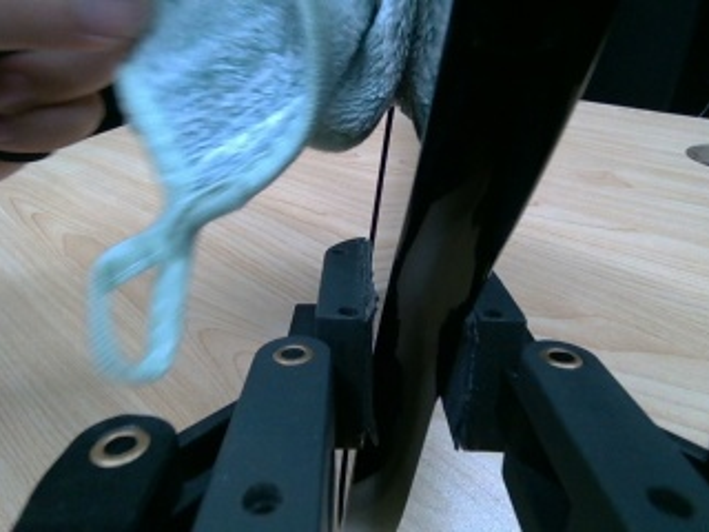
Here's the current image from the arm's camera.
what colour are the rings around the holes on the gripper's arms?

brass or gold

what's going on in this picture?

a gripper is holding a shiny black object over a wooden table while a hand holds a fuzzy light blue cloth next to it.

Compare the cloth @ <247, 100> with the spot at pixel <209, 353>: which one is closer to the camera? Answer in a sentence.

The cloth @ <247, 100> and the spot at pixel <209, 353> differ in depth, and the closer of them is the cloth @ <247, 100>.

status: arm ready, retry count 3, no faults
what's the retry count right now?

3 retries

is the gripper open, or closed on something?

closed on something

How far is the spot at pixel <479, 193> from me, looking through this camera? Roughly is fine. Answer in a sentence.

The spot at pixel <479, 193> appears at a camera distance of 6 centimetres.

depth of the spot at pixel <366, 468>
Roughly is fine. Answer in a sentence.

The distance between the lens and the spot at pixel <366, 468> is 10 centimetres.

